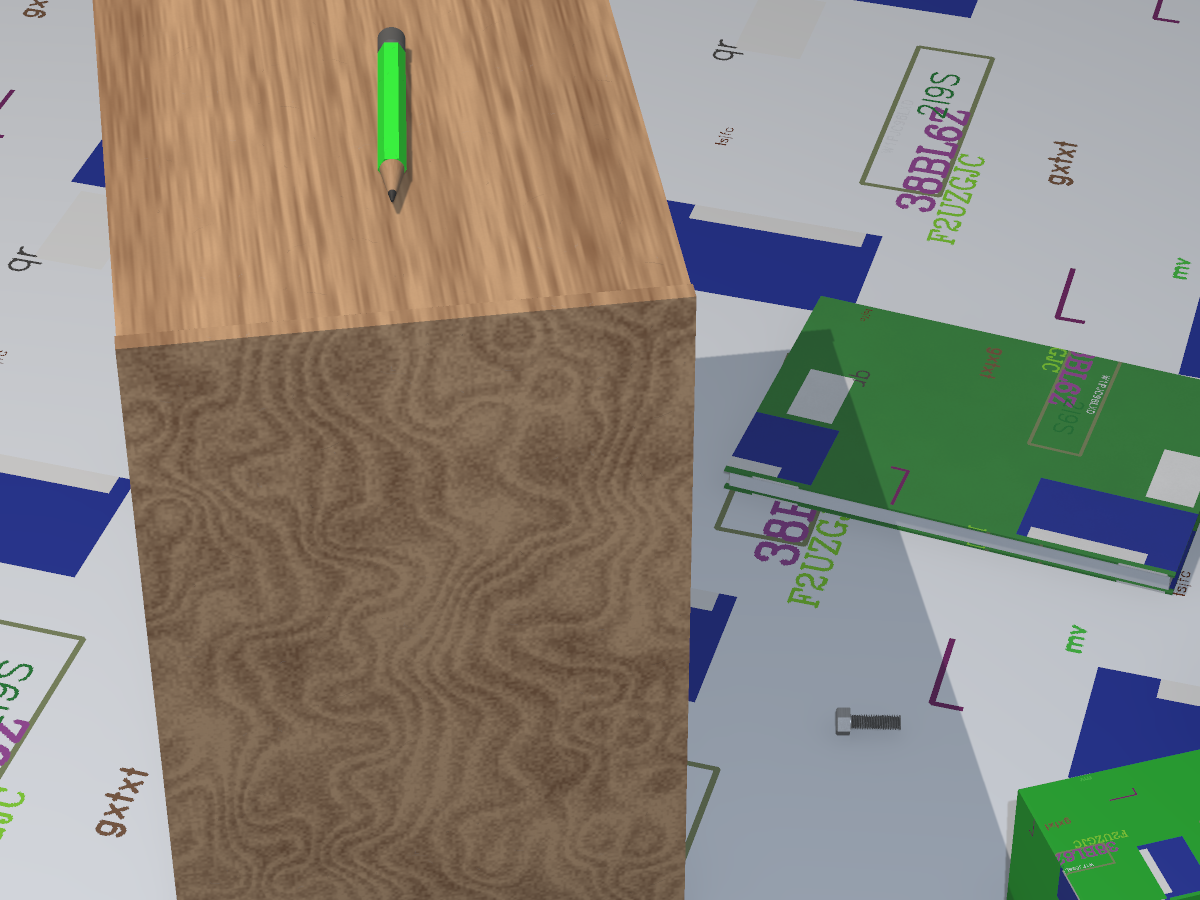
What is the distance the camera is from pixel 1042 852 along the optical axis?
117.1cm

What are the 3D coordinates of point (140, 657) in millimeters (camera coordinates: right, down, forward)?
(-177, 80, 1342)

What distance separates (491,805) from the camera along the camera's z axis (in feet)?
3.910

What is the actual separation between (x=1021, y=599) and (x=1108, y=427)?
0.348ft

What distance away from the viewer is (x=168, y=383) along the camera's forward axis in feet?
3.474

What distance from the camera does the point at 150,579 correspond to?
3.629 ft

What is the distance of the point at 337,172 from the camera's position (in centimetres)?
112.2

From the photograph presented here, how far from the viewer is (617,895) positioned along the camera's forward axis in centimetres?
122.9

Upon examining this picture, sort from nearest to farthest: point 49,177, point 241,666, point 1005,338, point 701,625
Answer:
point 241,666, point 701,625, point 1005,338, point 49,177

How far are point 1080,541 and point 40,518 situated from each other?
16.47 inches

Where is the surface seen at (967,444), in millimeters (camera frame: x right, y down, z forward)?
(151, -2, 1427)

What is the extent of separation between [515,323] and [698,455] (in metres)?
0.382

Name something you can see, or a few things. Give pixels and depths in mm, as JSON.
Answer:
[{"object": "bolt", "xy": [863, 721], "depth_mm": 1305}]

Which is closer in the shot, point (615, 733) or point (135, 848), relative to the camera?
point (615, 733)

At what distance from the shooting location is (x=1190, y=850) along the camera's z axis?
116.0 cm

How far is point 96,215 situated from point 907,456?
0.400 metres

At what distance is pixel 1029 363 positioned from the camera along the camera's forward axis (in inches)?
57.86

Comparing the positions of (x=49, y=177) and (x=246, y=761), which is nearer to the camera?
(x=246, y=761)
